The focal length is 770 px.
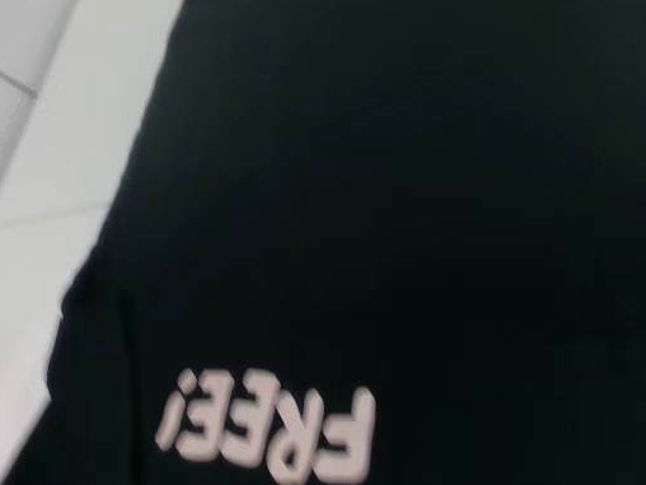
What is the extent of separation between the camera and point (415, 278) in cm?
42.5

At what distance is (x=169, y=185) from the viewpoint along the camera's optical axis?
635mm

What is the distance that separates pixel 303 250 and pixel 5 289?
0.391 meters

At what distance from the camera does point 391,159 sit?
0.476 m

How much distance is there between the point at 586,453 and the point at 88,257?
1.532 feet

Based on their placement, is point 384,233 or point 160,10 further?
point 160,10

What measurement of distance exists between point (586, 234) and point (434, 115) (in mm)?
138

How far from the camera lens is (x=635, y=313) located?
337 mm

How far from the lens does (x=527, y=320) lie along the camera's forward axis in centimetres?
37.0

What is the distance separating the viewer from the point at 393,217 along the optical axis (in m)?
0.455

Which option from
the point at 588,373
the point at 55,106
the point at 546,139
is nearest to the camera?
the point at 588,373

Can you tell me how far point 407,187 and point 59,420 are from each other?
322 mm

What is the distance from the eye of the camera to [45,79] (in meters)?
0.930

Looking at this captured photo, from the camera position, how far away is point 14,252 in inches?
30.52

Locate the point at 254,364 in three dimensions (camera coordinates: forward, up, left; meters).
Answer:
(0.479, -0.076, 0.042)

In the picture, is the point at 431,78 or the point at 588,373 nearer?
the point at 588,373

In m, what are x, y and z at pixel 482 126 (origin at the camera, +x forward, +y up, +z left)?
(0.439, 0.066, -0.091)

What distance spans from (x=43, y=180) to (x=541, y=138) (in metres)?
0.567

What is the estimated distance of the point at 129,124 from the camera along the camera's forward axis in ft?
2.414

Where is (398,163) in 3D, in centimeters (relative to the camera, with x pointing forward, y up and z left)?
(47.0, 4.8, -4.6)

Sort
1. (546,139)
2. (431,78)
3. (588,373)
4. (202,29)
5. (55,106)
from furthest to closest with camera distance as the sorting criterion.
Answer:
(55,106) > (202,29) > (431,78) > (546,139) > (588,373)

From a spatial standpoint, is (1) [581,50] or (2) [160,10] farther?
(2) [160,10]

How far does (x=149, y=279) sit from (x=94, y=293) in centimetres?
6.8
